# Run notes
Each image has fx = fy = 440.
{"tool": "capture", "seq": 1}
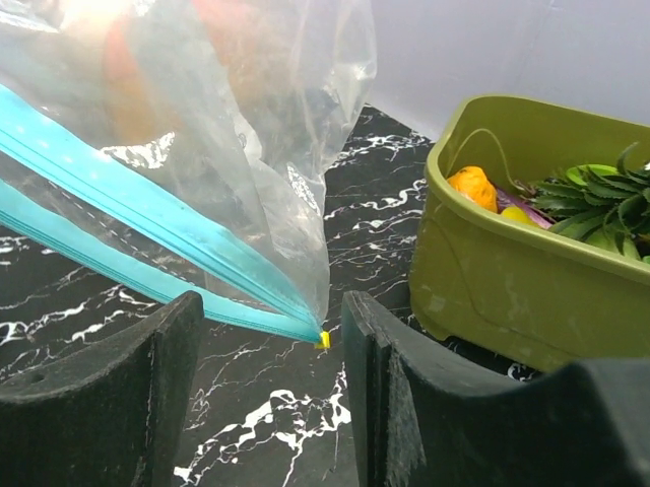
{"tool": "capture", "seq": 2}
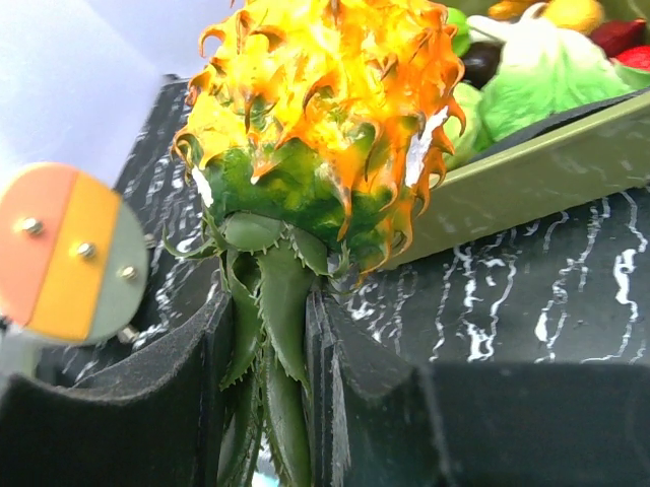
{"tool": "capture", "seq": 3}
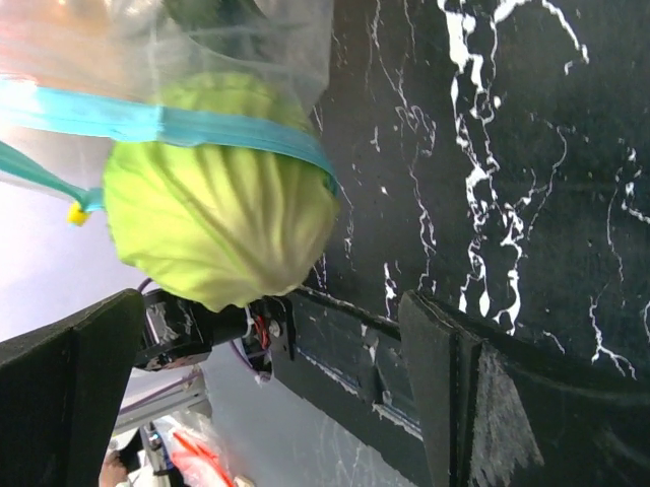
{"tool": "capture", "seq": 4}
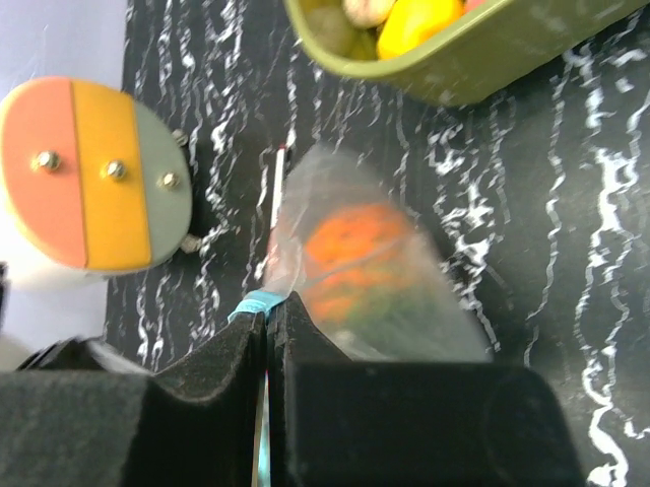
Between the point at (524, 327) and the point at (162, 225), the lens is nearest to the point at (524, 327).
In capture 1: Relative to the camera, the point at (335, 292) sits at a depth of 483 mm.
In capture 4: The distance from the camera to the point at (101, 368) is 230 mm.
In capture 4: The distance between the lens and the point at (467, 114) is 408 mm.
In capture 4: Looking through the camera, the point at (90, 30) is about 705 mm away.
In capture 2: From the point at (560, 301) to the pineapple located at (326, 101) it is 381 mm.
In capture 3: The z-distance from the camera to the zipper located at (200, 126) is 144 mm.
